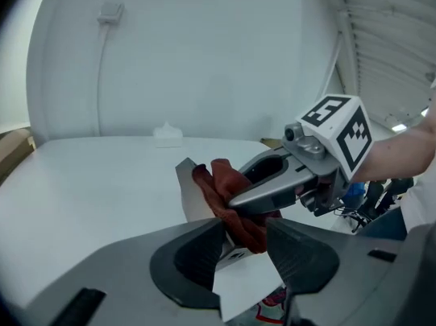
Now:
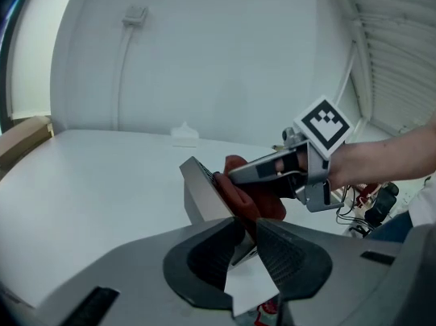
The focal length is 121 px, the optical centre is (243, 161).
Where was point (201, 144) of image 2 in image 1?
[186, 143]
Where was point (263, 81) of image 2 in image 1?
[247, 75]
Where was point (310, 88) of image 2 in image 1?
[295, 80]
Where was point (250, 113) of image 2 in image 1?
[235, 108]
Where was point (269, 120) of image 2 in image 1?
[255, 114]
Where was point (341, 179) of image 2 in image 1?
moved
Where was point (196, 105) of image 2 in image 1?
[178, 103]
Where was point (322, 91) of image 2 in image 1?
[308, 82]
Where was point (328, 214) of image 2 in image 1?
hidden
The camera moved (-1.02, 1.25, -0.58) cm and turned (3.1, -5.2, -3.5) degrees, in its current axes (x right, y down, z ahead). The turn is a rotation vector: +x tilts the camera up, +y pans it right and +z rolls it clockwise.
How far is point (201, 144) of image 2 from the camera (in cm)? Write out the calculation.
In image 1: (186, 143)
Lens distortion: small
Without the rotation = (186, 143) rotated by (-3.1, 5.2, 3.5) degrees = (200, 147)
Disparity in y = 147 - 144 = 3 px, too small to triangulate
Depth ~ 51.8 cm
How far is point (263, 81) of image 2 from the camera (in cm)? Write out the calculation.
In image 1: (247, 75)
Lens distortion: too large to triangulate
Depth ~ 65.5 cm
